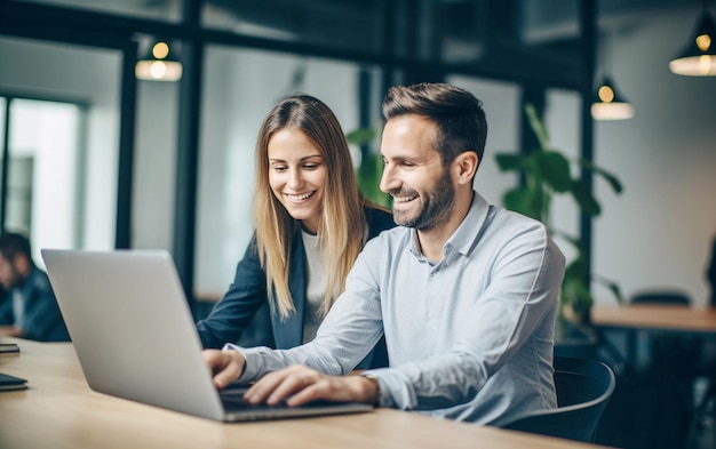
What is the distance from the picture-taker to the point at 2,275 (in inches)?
187

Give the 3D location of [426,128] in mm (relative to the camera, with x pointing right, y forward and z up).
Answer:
(143, 2037, 202)

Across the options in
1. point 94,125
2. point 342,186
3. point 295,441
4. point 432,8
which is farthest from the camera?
point 432,8

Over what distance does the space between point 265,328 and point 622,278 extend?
22.5 feet

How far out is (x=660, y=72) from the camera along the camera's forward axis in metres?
8.93

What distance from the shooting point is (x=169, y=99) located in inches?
203

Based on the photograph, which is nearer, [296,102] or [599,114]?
[296,102]

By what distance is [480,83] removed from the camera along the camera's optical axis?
636 cm

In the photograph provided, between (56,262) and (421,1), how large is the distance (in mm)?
4684

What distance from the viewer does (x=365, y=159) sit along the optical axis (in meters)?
5.17

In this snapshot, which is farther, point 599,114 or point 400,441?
point 599,114

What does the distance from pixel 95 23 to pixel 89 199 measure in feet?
2.91

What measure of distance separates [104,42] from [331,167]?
269 centimetres

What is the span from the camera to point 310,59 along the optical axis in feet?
18.7

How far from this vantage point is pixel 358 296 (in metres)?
2.16

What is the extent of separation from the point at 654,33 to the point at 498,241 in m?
7.61

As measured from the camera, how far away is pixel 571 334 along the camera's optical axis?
20.4 ft

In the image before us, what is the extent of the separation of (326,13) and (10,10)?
183cm

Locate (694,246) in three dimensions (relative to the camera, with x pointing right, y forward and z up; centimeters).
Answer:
(305, 879, -20)

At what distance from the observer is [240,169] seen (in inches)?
220

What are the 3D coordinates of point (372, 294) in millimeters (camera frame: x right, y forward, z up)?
(32, 2168, -156)

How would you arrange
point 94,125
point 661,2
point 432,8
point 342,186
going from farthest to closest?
point 661,2, point 432,8, point 94,125, point 342,186

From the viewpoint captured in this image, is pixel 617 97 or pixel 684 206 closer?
pixel 617 97
